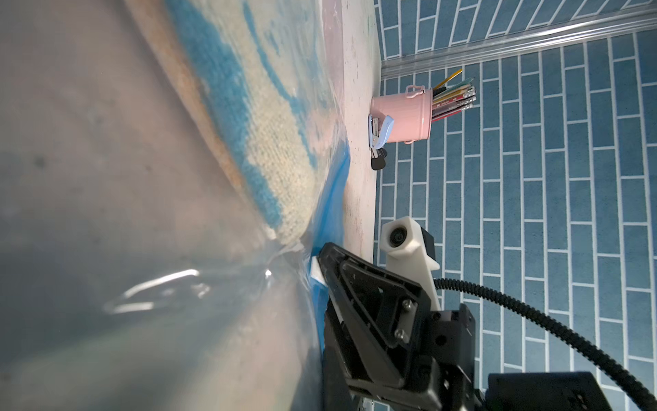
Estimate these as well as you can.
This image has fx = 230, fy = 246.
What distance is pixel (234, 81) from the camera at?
Roughly 0.070 meters
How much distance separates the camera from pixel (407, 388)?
Roughly 0.120 meters
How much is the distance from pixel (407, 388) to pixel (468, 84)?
Roughly 0.460 meters
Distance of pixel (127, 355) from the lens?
Roughly 0.065 meters
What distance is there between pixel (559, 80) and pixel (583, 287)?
Roughly 0.441 meters
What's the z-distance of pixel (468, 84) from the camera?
Roughly 0.397 meters
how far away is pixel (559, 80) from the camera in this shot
Roughly 0.540 meters
